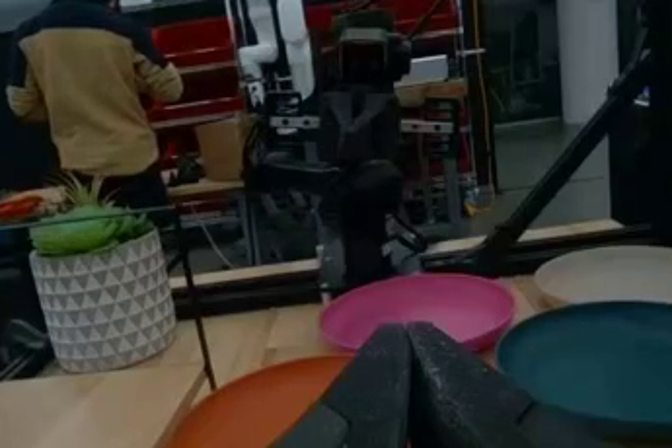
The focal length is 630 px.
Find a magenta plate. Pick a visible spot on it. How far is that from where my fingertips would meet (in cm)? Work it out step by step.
Where the fingertips would meet: at (417, 357), depth: about 11.0 cm
Magenta plate: at (464, 302), depth: about 64.4 cm
Forward = object depth - fingertip depth = 64.4 - 11.0 = 53.4 cm
Right of the fingertips: about 9.7 cm
Down from the fingertips: about 3.8 cm
Distance = sqrt(forward^2 + right^2 + down^2) = sqrt(53.4^2 + 9.7^2 + 3.8^2) = 54.4 cm
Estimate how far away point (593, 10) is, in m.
4.441
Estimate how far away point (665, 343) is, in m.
0.539
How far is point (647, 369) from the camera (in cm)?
50.6
